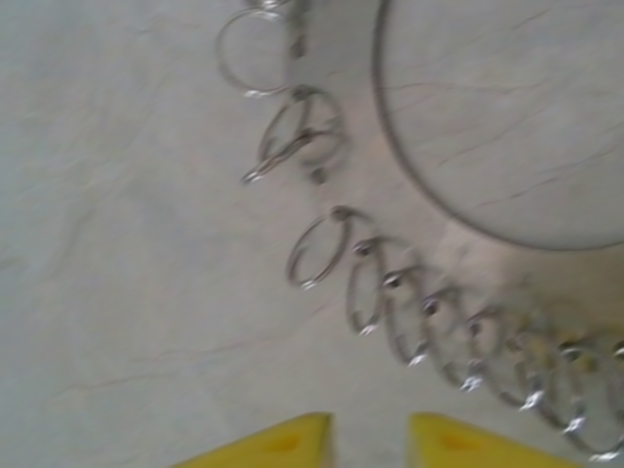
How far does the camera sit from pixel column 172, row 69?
18.0 centimetres.
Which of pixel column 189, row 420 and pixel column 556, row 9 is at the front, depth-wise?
Pixel column 556, row 9.
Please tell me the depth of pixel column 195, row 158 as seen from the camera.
17.9 centimetres.
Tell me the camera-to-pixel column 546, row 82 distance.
11.9 centimetres.
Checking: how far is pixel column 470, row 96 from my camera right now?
12.8 centimetres.
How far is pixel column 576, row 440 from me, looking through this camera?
12.4 centimetres.
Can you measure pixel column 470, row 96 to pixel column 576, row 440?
8.3 centimetres.
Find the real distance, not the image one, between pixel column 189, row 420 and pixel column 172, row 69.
11.7 centimetres.
